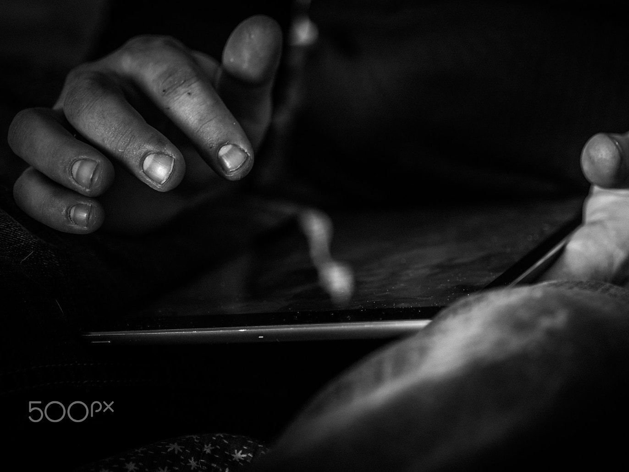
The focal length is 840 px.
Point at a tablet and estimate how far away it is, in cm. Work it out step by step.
Position in the image: (352, 275)
Endpoints: (80, 334), (579, 220)
Apparent size = √((579 − 80)² + (334 − 220)²) = 512 px
Actual size ≈ 18.5 cm
Depth = focal length × actual size / apparent size = 840 × 18.5 / 512 = 30.4 cm
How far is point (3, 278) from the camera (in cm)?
27.8
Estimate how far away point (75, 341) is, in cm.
27.8
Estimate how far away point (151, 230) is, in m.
0.357
